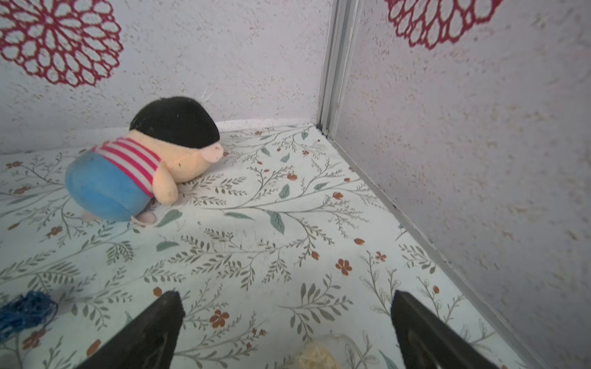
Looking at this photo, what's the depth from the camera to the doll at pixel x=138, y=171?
9.1 inches

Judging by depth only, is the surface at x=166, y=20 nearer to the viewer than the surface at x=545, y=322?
No

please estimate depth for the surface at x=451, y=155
11.2 inches

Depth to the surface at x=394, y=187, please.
15.0 inches

